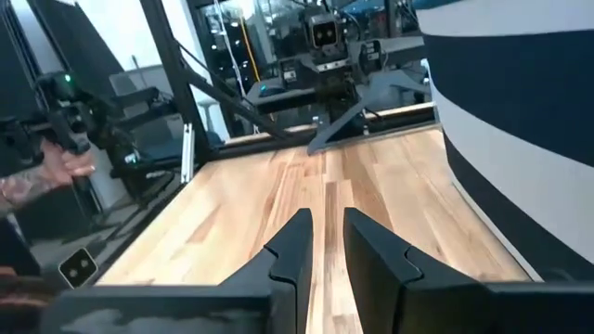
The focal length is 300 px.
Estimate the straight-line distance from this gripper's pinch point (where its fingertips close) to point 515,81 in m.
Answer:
0.15

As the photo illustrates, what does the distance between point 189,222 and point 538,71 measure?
1.599ft

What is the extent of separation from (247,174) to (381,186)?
29.5cm

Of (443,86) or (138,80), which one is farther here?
(138,80)

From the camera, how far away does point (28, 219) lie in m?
2.38

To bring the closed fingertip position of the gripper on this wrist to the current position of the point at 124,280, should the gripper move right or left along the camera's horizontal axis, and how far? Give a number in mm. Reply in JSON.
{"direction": "left", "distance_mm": 244}

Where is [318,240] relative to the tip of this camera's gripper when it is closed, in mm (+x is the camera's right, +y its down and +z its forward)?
(10, 75, 274)

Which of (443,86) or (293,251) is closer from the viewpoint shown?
(293,251)

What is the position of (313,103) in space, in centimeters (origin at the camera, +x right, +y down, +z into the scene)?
(3.9, -24.1, 112.8)

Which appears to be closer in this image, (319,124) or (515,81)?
(515,81)

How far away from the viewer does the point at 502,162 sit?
0.23m

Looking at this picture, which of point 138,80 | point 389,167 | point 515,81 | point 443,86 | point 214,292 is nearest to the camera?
point 214,292

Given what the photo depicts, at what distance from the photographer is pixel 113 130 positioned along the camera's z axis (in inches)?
29.77

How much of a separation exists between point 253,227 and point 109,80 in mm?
2314

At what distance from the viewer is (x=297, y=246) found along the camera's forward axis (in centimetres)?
7.4

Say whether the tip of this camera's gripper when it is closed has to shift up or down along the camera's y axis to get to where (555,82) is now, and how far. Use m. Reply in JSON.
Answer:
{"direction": "up", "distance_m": 0.061}

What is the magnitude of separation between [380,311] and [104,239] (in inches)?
19.43

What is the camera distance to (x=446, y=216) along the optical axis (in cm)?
37.2

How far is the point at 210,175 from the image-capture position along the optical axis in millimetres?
684

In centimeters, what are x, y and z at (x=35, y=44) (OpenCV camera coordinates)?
(-171.2, -79.1, 190.3)

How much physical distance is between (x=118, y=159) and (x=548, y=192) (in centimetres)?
89.3

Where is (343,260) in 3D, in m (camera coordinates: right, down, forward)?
(0.047, 0.105, 0.340)

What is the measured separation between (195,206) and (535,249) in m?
0.50

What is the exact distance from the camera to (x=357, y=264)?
0.282 ft

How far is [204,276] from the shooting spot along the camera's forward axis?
1.192ft

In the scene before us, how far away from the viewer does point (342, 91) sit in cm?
68.2

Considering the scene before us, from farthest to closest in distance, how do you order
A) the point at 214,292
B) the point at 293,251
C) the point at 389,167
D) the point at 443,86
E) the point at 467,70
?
the point at 389,167 → the point at 443,86 → the point at 467,70 → the point at 293,251 → the point at 214,292
